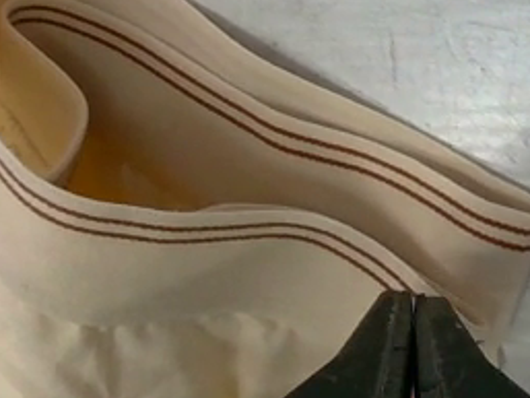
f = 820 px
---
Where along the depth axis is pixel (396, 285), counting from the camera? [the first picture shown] around 6.4 in
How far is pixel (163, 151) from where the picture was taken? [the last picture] around 7.5 in
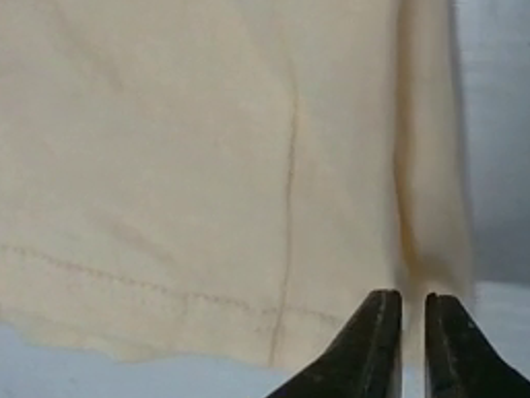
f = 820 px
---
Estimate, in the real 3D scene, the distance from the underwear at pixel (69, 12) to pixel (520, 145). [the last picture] around 3.3 in
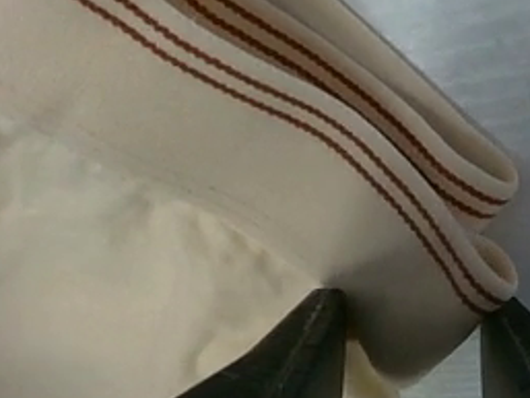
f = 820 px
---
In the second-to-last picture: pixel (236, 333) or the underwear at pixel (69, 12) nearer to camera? the underwear at pixel (69, 12)
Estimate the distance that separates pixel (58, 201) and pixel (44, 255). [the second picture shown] around 0.8 in
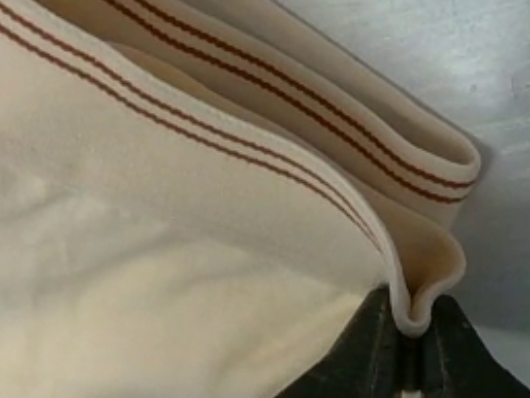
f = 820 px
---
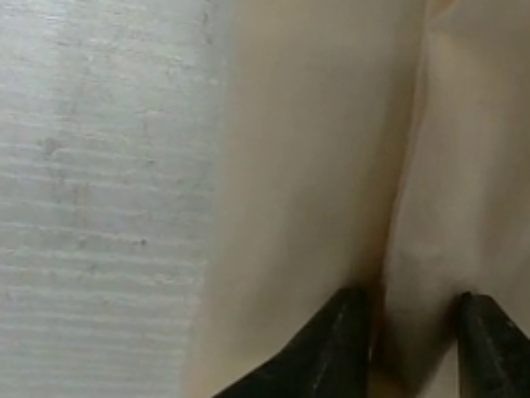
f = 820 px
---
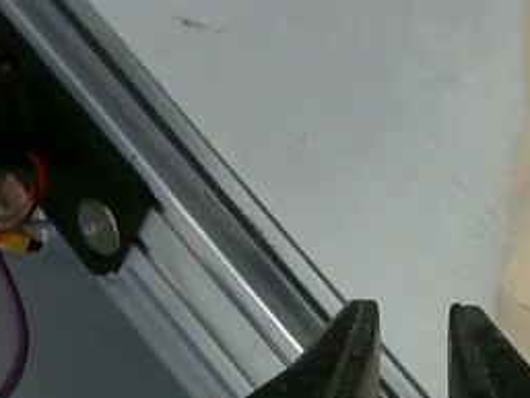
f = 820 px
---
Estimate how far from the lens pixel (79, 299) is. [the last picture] around 19.1 in
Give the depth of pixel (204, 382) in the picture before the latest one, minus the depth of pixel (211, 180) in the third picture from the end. 1.3 in
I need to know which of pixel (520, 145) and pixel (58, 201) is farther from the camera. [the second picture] pixel (58, 201)
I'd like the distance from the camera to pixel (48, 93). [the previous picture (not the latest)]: around 5.8 in
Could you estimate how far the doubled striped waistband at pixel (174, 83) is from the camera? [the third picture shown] around 5.5 in
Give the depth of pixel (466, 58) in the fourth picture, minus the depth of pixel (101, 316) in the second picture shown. -3.3 in
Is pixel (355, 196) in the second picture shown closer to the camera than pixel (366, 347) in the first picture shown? nope
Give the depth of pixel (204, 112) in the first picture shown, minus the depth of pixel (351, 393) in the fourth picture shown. 3.3 in
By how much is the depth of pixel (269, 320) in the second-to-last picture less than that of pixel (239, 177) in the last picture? 7.5 in
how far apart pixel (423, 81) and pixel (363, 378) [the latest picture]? around 7.1 in
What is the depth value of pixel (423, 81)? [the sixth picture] around 11.0 in
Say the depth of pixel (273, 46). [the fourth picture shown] around 5.3 in
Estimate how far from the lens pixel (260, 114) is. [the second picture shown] around 6.0 in
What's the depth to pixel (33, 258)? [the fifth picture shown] around 6.5 in
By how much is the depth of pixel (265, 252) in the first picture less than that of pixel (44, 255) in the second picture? 1.2 in
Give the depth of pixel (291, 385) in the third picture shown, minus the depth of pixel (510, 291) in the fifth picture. -2.3 in
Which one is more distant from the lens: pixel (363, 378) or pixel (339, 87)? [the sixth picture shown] pixel (339, 87)
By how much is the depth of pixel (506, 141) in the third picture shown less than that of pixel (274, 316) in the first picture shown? 1.8 in
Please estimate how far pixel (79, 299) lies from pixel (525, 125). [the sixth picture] around 12.1 in
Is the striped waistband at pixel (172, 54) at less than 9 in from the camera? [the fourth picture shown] yep
